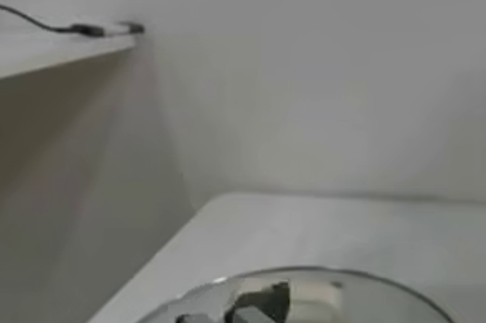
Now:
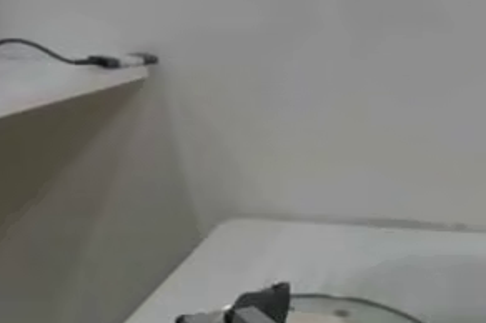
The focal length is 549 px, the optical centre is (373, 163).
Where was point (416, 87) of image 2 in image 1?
[412, 55]
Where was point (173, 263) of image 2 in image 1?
[166, 239]
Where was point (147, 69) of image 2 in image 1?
[133, 38]
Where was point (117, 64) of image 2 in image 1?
[101, 32]
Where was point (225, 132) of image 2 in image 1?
[216, 103]
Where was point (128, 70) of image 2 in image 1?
[114, 39]
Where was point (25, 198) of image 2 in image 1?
[12, 174]
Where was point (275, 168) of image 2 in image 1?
[268, 141]
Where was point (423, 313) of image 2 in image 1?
[424, 286]
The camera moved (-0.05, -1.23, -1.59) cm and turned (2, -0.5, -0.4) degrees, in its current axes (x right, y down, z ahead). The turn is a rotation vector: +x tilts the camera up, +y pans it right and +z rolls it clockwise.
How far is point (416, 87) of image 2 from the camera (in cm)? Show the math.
Match in image 1: (412, 55)
Lens distortion: small
Corrected for the turn = (412, 55) rotated by (-2, 0.5, 0.4) degrees = (417, 75)
Parallax in y = 75 - 87 = -12 px
Pixels from centre = 75 - 163 = -88 px
Depth = (focal length · move down - pixels from centre · move ahead) / parallax = (549 · (-1.23) - (-88) · (-1.59)) / (-12) = (-675.27 - 139.92) / (-12) = -815.19 / (-12) = 67.9 cm
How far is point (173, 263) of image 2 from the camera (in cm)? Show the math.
Match in image 1: (166, 239)
Lens distortion: small
Corrected for the turn = (166, 239) rotated by (-2, 0.5, 0.4) degrees = (170, 257)
Parallax in y = 257 - 263 = -6 px, too small to triangulate
Depth ≈ 80.4 cm
